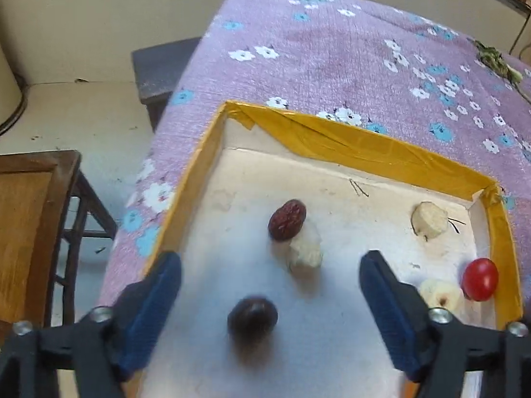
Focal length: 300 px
The purple flowered cloth at (374, 66) is staying where it is; to get the red cherry tomato at (481, 275) there, must it go farther from the camera or closer to it?

farther

Which side of the wrinkled dark red date at (285, 223) is the purple flowered cloth at (374, 66) on in the image, left or right?

right

Would the wrinkled dark red date at (285, 223) turn out too wide for fingers spreading to 40 mm? Write 1 for yes and 0 for no.

0

